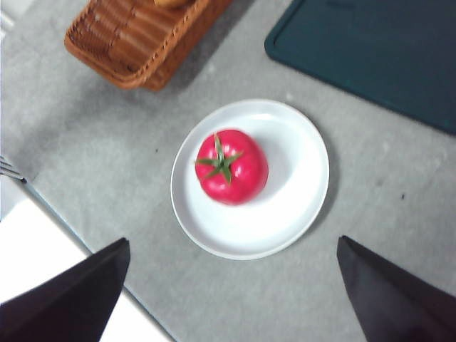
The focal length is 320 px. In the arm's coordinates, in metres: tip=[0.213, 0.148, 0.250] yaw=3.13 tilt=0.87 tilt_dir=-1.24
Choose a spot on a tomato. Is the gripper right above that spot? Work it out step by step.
Tomato: at (231, 170)
Where the gripper would land: (316, 291)
Offset right in the image ~ -0.060 m
Offset up in the image ~ 0.106 m
Image right, in the arm's axes = (cos(yaw), sin(yaw)) = (cos(3.13), sin(3.13)) = (-1.000, 0.012)
Image up, in the arm's axes = (-sin(yaw), cos(yaw)) = (-0.012, -1.000)
Move = offset right * image right + offset up * image up = -0.060 * (-1.000, 0.012) + 0.106 * (-0.012, -1.000) = (0.059, -0.107) m
New position = tip + move = (0.213, 0.148) + (0.059, -0.107) = (0.272, 0.041) m
Length of the move = sqrt(0.059**2 + (-0.107)**2) = 0.122 m
Lined up (within 0.02 m)? 0.122 >= 0.02, so no
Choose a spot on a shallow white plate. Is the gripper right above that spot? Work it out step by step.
Shallow white plate: at (254, 229)
Where the gripper would land: (316, 291)
Offset right in the image ~ -0.059 m
Offset up in the image ~ 0.062 m
Image right, in the arm's axes = (cos(yaw), sin(yaw)) = (cos(3.13), sin(3.13)) = (-1.000, 0.012)
Image up, in the arm's axes = (-sin(yaw), cos(yaw)) = (-0.012, -1.000)
Move = offset right * image right + offset up * image up = -0.059 * (-1.000, 0.012) + 0.062 * (-0.012, -1.000) = (0.058, -0.063) m
New position = tip + move = (0.213, 0.148) + (0.058, -0.063) = (0.271, 0.085) m
Length of the move = sqrt(0.058**2 + (-0.063)**2) = 0.086 m
Lined up (within 0.02 m)? 0.086 >= 0.02, so no
